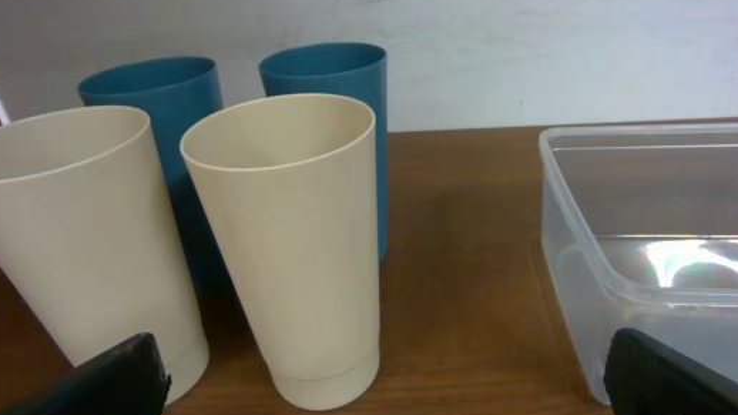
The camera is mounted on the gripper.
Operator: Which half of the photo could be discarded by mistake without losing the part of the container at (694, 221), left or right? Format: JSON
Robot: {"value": "left"}
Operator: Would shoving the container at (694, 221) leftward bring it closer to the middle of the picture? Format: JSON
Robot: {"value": "yes"}
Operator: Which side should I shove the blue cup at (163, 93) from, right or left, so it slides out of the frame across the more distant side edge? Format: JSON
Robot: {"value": "left"}
